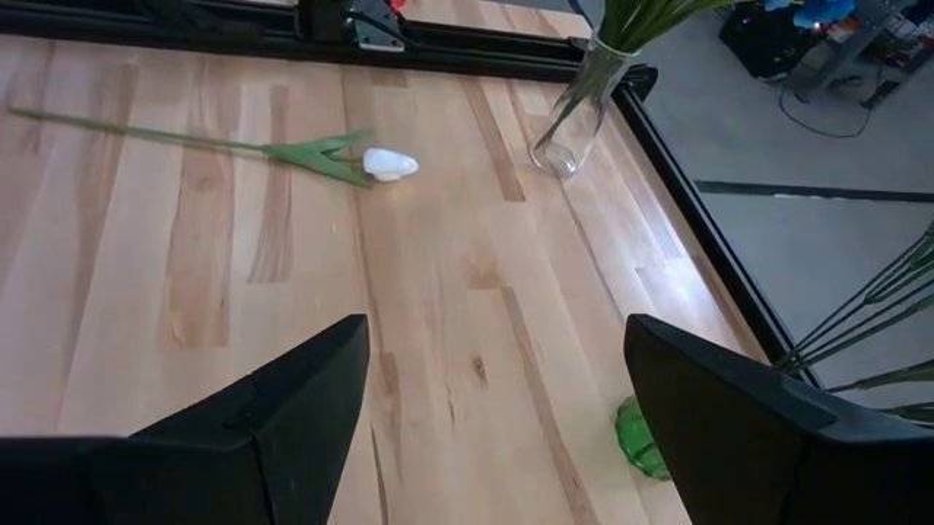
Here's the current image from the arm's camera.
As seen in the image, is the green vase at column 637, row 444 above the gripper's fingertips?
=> no
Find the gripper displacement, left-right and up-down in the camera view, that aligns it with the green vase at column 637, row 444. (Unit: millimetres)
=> right: 112 mm, down: 186 mm
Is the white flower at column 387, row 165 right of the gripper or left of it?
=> left
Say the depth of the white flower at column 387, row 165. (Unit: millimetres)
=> 424 mm
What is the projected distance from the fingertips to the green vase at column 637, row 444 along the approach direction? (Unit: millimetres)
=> 171 mm
